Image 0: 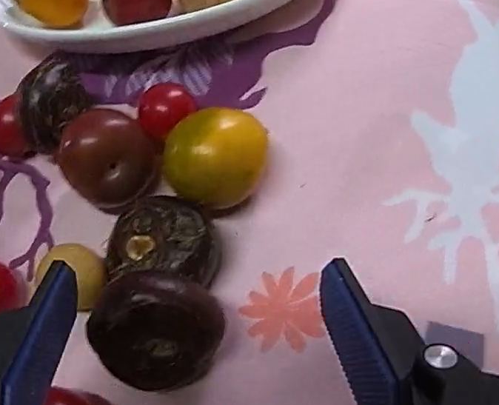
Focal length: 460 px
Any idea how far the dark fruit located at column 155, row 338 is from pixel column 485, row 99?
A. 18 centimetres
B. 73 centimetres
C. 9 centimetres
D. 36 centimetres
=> A.
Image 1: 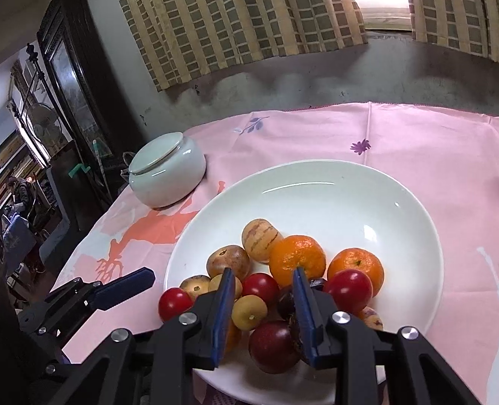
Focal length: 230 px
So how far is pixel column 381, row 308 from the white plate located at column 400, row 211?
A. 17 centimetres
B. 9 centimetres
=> B.
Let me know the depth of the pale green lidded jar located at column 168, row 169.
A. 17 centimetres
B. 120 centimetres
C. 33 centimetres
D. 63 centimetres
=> C.
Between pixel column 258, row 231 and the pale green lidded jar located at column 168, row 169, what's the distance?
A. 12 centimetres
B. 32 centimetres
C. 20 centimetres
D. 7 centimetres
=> C.
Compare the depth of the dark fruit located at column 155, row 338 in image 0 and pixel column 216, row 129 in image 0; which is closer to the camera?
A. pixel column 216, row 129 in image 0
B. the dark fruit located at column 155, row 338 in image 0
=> B.
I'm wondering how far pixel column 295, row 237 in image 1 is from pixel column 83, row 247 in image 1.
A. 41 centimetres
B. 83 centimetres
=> A.
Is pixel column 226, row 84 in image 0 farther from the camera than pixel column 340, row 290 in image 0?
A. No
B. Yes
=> B.
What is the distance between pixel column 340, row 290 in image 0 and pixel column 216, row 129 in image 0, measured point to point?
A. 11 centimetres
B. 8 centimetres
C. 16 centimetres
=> B.
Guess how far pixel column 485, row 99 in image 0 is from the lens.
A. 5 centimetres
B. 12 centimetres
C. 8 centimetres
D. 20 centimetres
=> D.
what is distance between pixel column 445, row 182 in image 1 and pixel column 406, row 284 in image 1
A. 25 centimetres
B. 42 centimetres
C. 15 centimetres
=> C.
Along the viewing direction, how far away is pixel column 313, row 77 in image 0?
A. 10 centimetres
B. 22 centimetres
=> B.
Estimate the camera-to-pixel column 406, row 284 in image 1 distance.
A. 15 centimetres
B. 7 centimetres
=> A.
